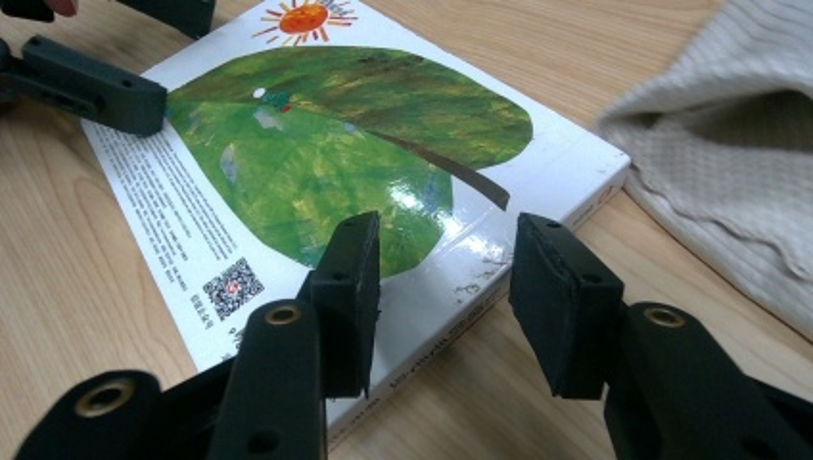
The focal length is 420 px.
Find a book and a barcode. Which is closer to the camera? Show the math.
Book: at (334, 123), depth ≈ 14.2 cm
Barcode: at (234, 286), depth ≈ 10.8 cm
Compare the depths: 10.8 < 14.2
Closer: barcode
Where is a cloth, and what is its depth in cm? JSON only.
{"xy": [710, 127], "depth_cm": 11.8}
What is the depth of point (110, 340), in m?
0.133
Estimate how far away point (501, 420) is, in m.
0.104
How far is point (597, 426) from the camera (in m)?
0.100
